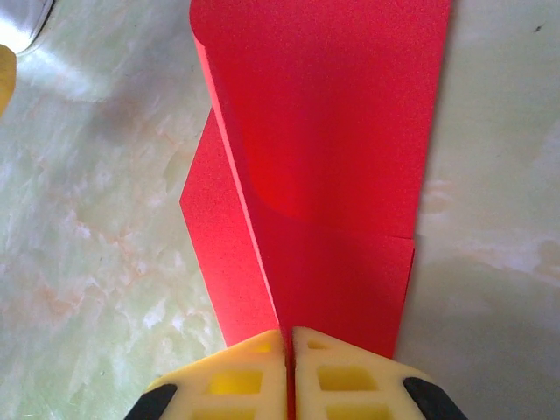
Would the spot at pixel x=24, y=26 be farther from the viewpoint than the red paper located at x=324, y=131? yep
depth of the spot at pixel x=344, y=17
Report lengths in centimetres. 11.3 centimetres
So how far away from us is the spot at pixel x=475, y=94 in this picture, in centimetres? 9.3 centimetres
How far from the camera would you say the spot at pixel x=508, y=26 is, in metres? 0.093 metres
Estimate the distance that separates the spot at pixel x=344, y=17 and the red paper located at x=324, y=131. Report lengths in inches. 1.6 inches
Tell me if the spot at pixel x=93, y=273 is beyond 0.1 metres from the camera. yep
